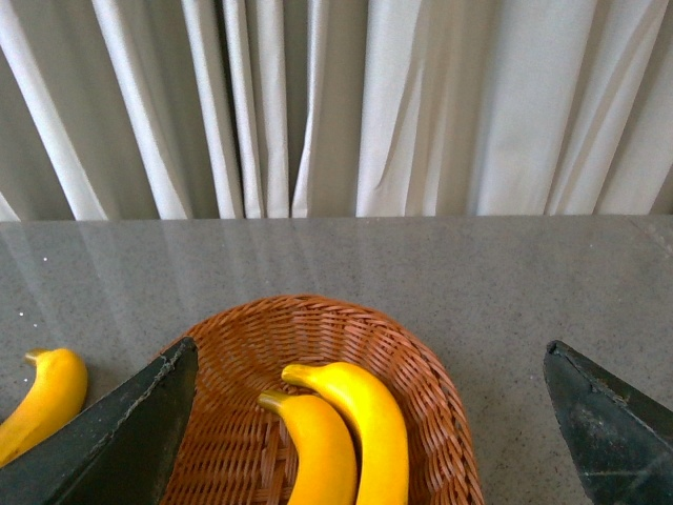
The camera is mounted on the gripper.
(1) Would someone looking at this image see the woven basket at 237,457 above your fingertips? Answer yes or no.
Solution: No
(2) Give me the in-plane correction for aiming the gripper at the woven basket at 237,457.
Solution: Left: 82mm; down: 214mm
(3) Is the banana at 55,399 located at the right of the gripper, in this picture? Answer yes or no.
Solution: No
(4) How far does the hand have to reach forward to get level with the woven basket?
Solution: 118mm
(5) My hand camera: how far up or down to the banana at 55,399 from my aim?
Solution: Down: 196mm
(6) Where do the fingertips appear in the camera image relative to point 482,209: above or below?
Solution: Below
